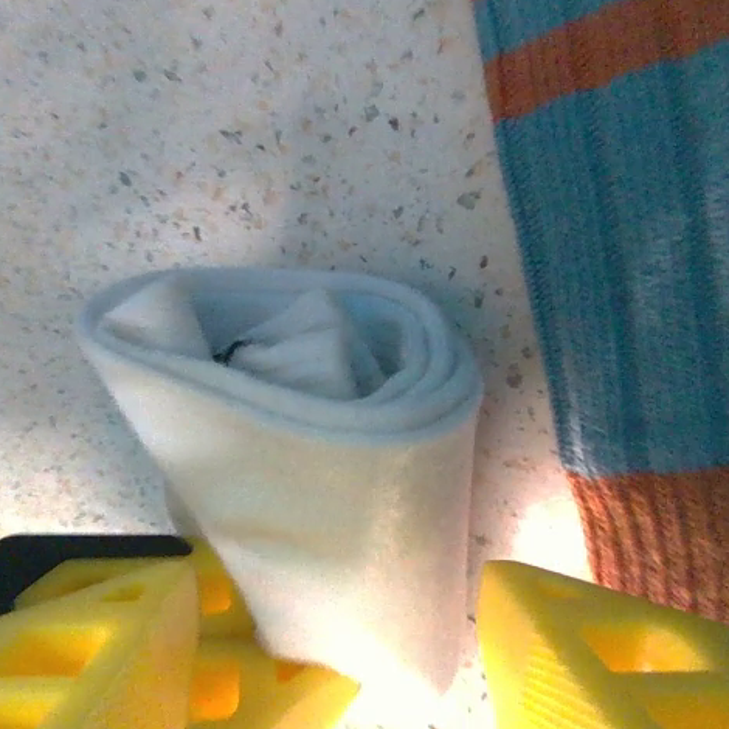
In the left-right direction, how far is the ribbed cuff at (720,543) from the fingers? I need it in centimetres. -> Right by 5.7cm.
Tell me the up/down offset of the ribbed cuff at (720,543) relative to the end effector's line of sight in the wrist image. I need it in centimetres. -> Up by 0.9cm.
